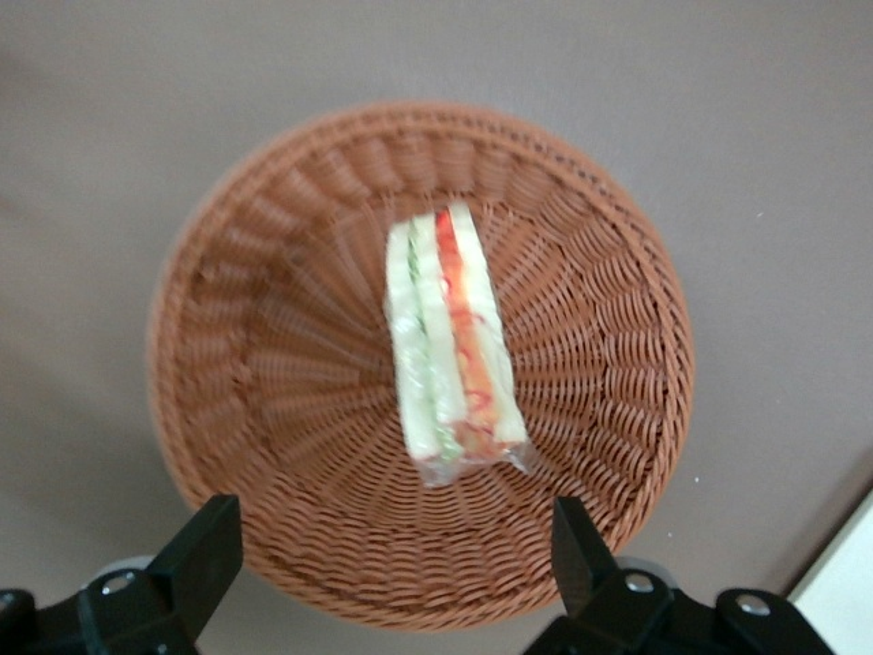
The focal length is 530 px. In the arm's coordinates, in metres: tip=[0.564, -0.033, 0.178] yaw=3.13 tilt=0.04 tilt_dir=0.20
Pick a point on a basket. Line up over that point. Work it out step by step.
Basket: at (274, 411)
Spot straight below the gripper: (412, 447)
Error right in the picture ≈ -0.096 m
Error up in the picture ≈ -0.023 m, after correcting for the viewing angle (in raw pixels, the point is above the landing spot)
Picture right, in the arm's axes = (cos(yaw), sin(yaw)) = (cos(3.13), sin(3.13)) = (-1.000, 0.012)
Picture up, in the arm's axes = (-sin(yaw), cos(yaw)) = (-0.012, -1.000)
Move = error right * picture right + error up * picture up = -0.096 * (-1.000, 0.012) + (-0.023) * (-0.012, -1.000) = (0.096, 0.022) m
New position = tip + move = (0.564, -0.033) + (0.096, 0.022) = (0.660, -0.011) m
Length of the move = sqrt(0.096^2 + 0.022^2) = 0.098 m
Lined up already (within 0.02 m)? 0.098 >= 0.02, so no
